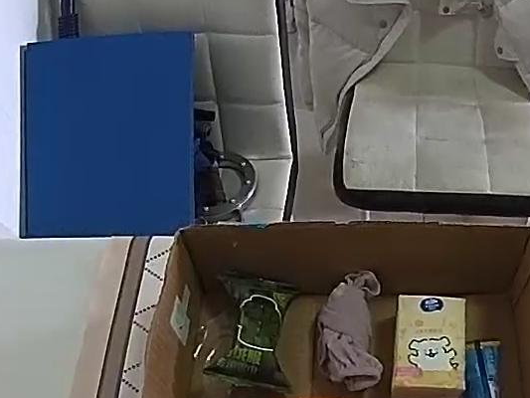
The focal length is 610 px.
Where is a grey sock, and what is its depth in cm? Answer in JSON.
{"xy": [350, 333], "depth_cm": 56.7}
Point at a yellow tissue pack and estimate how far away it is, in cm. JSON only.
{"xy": [430, 348], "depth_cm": 54.3}
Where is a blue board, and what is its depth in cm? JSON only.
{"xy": [106, 134], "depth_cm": 93.7}
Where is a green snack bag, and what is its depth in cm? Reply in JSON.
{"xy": [256, 333], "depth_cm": 54.7}
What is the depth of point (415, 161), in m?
1.155
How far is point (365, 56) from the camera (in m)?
1.259
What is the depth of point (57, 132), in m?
0.917
